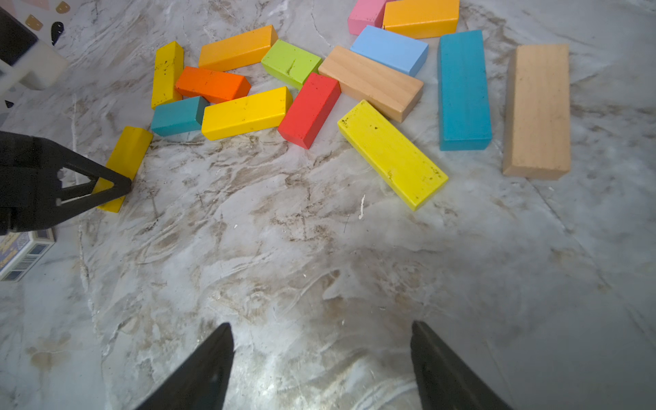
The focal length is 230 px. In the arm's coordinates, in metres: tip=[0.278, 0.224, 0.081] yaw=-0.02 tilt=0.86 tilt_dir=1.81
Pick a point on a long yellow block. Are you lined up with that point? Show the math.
Long yellow block: at (392, 154)
Where the gripper would land if lowered straight down: (352, 320)
Offset right in the picture ≈ 0.035 m
Offset up in the picture ≈ 0.105 m
Picture right, in the arm's axes = (cos(yaw), sin(yaw)) = (cos(-0.02), sin(-0.02)) = (1.000, -0.020)
Picture up, in the arm's axes = (-sin(yaw), cos(yaw)) = (0.020, 1.000)
Move = offset right · picture right + offset up · picture up = 0.035 · (1.000, -0.020) + 0.105 · (0.020, 1.000) = (0.037, 0.104) m
New position = tip + move = (0.278, 0.224) + (0.037, 0.104) = (0.315, 0.328) m
Length of the move = √(0.037² + 0.104²) = 0.110 m
Lined up (within 0.02 m)? 0.110 ≥ 0.02, so no
